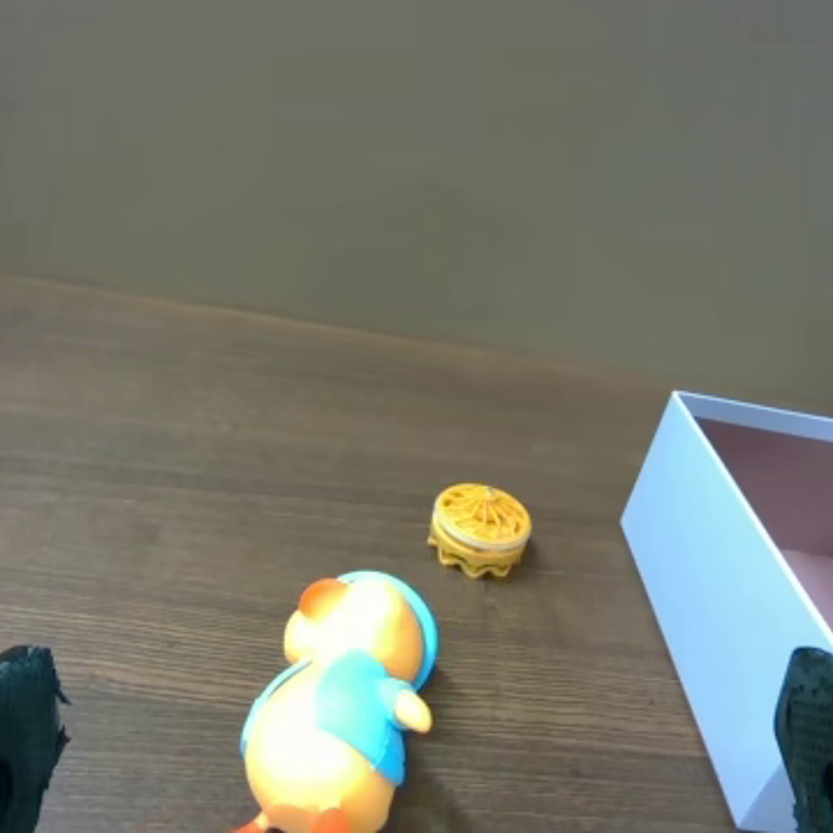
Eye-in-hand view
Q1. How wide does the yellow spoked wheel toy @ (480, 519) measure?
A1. 4.7 cm

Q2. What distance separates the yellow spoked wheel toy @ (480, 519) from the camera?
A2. 38.4 cm

